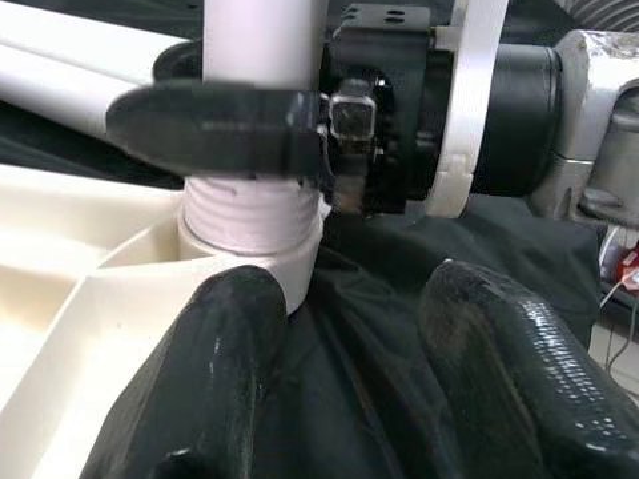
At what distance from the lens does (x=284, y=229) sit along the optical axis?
18.8cm

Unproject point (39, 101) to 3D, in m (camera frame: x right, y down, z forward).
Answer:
(-0.148, -0.073, 0.286)

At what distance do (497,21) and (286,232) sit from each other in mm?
93

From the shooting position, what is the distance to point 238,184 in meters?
0.172

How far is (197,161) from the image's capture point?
0.154 metres

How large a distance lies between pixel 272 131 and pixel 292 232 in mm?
54

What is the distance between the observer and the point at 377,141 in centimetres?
15.0

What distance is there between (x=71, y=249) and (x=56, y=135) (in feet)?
0.355

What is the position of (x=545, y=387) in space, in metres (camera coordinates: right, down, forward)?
(0.025, 0.017, 0.061)

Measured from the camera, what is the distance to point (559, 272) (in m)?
0.284

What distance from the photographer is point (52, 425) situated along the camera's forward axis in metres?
0.147

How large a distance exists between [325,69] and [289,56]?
1.2 centimetres

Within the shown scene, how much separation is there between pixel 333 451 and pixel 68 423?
80mm

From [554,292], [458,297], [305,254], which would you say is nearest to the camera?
[458,297]

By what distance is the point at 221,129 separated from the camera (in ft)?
0.481

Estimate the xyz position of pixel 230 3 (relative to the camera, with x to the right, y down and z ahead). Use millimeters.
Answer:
(-24, -64, 149)

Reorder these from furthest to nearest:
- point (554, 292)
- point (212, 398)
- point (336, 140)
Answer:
point (554, 292) → point (336, 140) → point (212, 398)

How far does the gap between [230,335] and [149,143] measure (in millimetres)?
102

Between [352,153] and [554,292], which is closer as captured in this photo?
[352,153]

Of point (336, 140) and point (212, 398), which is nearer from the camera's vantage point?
point (212, 398)

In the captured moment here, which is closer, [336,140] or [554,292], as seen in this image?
[336,140]

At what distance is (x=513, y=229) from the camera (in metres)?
0.304

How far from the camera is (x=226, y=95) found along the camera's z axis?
0.484ft
